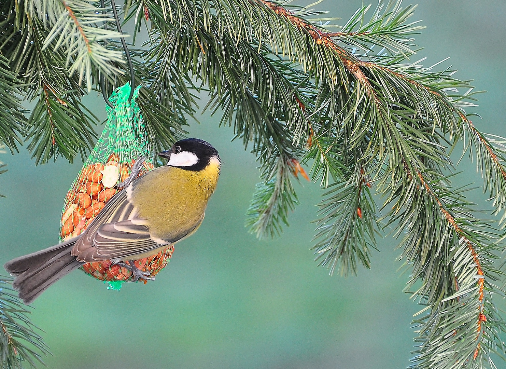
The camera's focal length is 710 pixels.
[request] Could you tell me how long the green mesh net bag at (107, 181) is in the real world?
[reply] End to end, the green mesh net bag at (107, 181) spans about 12.0 cm.
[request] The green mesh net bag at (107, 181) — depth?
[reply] In this image, the depth of the green mesh net bag at (107, 181) is roughly 44.0 cm.
